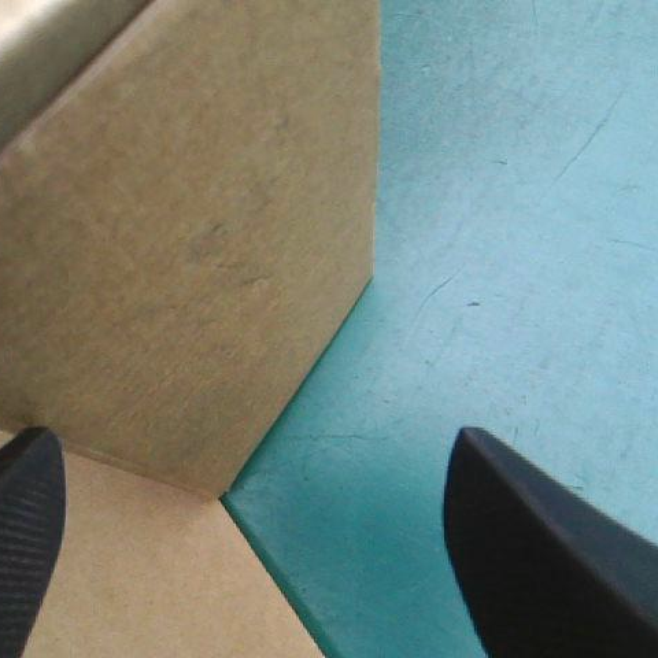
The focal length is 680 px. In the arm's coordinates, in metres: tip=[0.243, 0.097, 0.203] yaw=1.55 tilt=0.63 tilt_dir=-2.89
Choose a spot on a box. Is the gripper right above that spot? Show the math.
Box: at (126, 270)
Where the gripper would land: (310, 470)
Gap right in the picture ≈ -0.018 m
Gap up in the picture ≈ 0.033 m
Picture right, in the arm's axes = (cos(yaw), sin(yaw)) = (cos(1.55), sin(1.55)) = (0.021, 1.000)
Picture up, in the arm's axes = (-sin(yaw), cos(yaw)) = (-1.000, 0.021)
Move = gap right · picture right + gap up · picture up = -0.018 · (0.021, 1.000) + 0.033 · (-1.000, 0.021) = (-0.033, -0.017) m
New position = tip + move = (0.243, 0.097) + (-0.033, -0.017) = (0.210, 0.080) m
Distance to move = √((-0.033)² + (-0.017)²) = 0.037 m
Lined up (within 0.02 m)? 0.037 ≥ 0.02, so no
